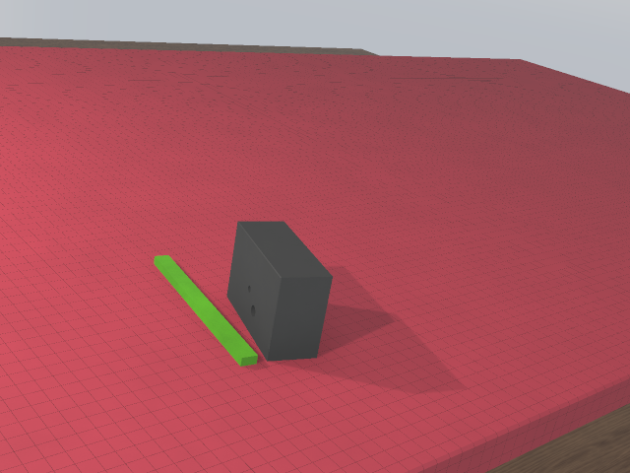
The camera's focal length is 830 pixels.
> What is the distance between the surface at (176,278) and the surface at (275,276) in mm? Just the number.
116
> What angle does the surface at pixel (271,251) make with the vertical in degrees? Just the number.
90
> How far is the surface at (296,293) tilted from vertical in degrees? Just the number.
0
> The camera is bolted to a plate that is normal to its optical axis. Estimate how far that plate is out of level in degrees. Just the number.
68
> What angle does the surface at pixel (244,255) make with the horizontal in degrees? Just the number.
90
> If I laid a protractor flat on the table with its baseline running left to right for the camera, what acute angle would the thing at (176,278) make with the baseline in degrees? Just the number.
59
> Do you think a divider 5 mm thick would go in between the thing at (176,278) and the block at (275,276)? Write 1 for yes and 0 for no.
1
